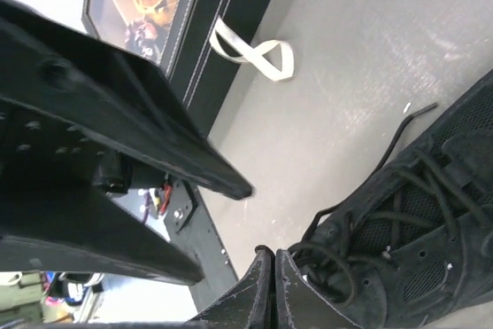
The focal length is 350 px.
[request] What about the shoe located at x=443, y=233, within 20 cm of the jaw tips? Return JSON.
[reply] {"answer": true}
